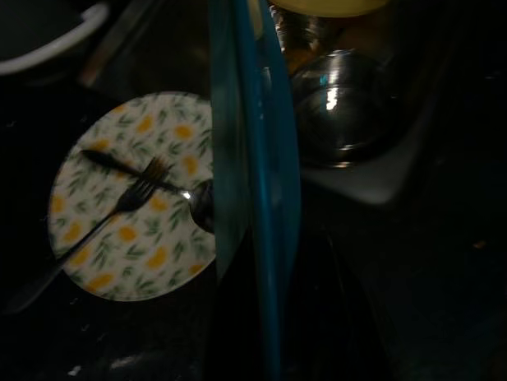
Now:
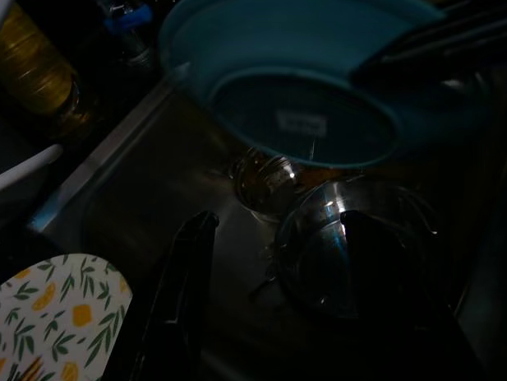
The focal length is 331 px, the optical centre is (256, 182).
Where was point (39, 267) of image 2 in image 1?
[129, 105]
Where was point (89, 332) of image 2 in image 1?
[192, 141]
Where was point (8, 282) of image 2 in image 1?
[106, 116]
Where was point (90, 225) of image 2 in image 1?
[135, 81]
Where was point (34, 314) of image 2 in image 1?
[139, 135]
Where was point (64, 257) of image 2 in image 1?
[152, 97]
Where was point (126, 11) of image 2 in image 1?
out of view
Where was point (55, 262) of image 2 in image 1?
[145, 100]
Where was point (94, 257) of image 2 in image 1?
[179, 97]
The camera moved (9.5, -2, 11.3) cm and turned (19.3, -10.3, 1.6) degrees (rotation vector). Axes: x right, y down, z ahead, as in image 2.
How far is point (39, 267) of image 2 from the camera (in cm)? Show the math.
Same point in image 1: (129, 105)
Lens distortion: small
Without the rotation = (129, 105) rotated by (-19.3, 10.3, -1.6) degrees = (195, 222)
Parallax in x = 195 - 39 = 156 px
Pixels from centre = 195 - 256 = -61 px
Depth = (focal length * move right - pixels from centre * move ahead) / parallax = (331 * 9.5 - (-61) * 11.3) / 156 = (3144.5 - (-689.3)) / 156 = 3833.8 / 156 = 24.6 cm
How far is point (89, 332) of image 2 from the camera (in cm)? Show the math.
Same point in image 1: (192, 141)
Lens distortion: small
Without the rotation = (192, 141) rotated by (-19.3, 10.3, -1.6) degrees = (253, 255)
Parallax in x = 253 - 89 = 164 px
Pixels from centre = 253 - 256 = -3 px
Depth = (focal length * move right - pixels from centre * move ahead) / parallax = (331 * 9.5 - (-3) * 11.3) / 164 = (3144.5 - (-33.9)) / 164 = 3178.4 / 164 = 19.4 cm
